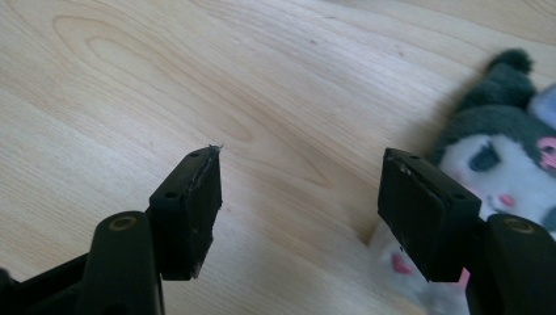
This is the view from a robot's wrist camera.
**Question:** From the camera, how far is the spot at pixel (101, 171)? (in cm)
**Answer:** About 15.6 centimeters.

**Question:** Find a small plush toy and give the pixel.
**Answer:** (504, 158)

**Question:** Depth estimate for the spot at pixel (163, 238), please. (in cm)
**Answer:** That's 6.9 centimeters.

